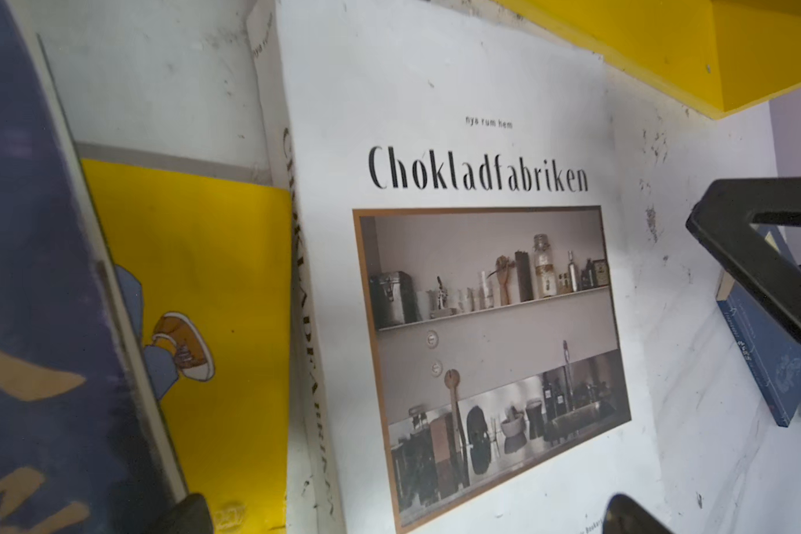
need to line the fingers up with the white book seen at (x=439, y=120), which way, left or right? right
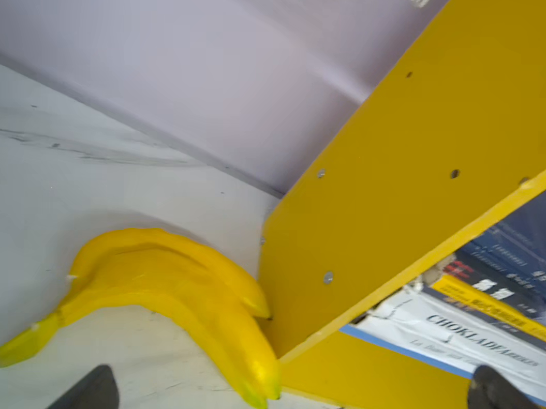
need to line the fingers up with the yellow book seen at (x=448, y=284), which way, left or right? right
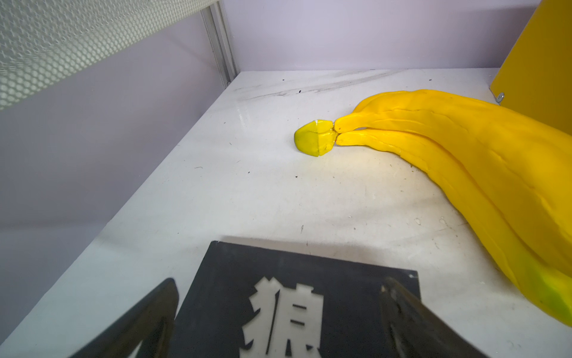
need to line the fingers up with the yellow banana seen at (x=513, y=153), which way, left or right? right
